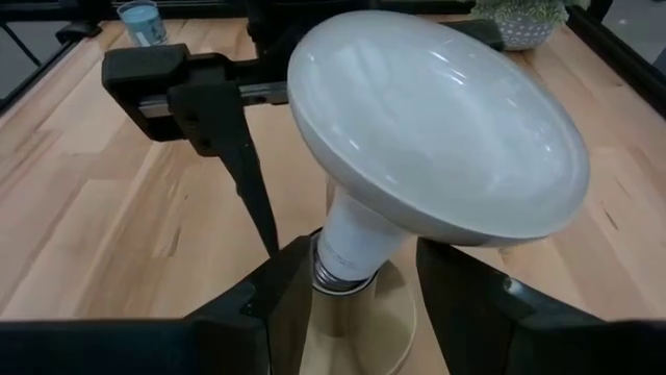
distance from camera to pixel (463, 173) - 3 in
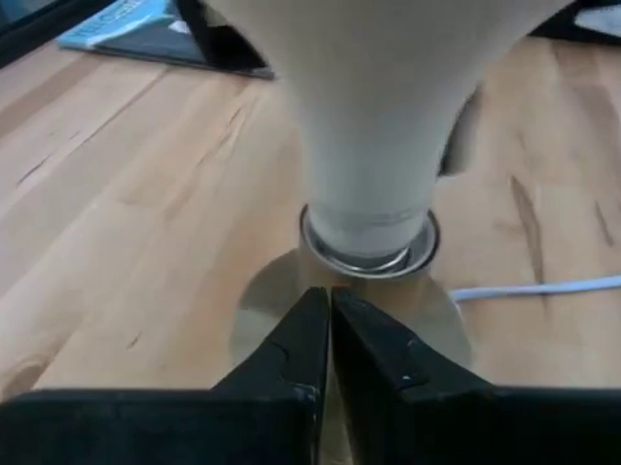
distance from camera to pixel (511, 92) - 13 in
